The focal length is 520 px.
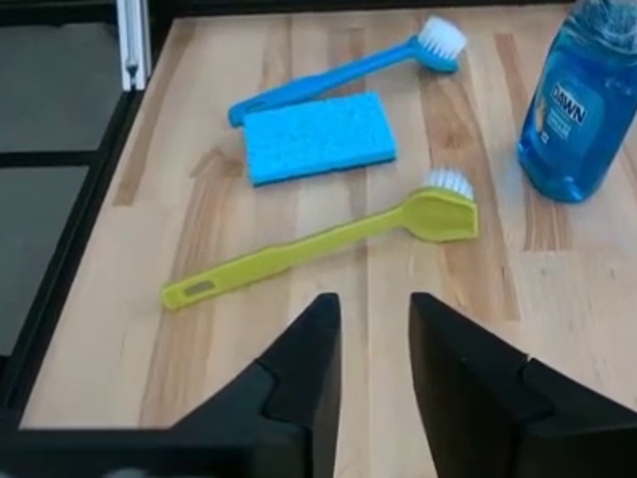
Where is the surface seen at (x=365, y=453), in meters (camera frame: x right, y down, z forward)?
(0.023, 0.106, 0.259)

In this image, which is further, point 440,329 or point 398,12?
point 398,12

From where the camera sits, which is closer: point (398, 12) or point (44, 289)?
point (44, 289)

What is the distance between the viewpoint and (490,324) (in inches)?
11.56

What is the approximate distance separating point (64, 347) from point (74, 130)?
1.618 metres

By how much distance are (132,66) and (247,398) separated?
0.448 metres

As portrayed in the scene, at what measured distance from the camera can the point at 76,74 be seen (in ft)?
6.321

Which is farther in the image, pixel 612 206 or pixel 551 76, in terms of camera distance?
pixel 612 206

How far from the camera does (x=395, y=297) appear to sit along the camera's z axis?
310 mm

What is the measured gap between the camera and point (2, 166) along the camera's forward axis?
1.655 meters

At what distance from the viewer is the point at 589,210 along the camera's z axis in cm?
33.5

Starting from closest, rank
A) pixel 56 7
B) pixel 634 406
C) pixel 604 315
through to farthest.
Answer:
1. pixel 634 406
2. pixel 604 315
3. pixel 56 7

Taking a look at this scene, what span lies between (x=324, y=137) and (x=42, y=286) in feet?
0.688

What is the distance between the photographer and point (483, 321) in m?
0.295

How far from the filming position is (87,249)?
350mm

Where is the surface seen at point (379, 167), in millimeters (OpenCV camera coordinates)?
(44, -51, 372)

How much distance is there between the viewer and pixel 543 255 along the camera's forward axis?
1.042 feet

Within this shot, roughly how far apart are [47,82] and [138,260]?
1.889m

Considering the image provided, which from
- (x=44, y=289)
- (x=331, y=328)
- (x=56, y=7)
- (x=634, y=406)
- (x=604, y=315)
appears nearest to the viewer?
(x=331, y=328)

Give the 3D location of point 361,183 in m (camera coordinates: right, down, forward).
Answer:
(0.031, -0.039, 0.365)

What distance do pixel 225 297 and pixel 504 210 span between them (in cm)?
18.8

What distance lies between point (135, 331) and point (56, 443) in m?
0.291

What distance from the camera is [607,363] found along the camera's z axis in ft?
0.901
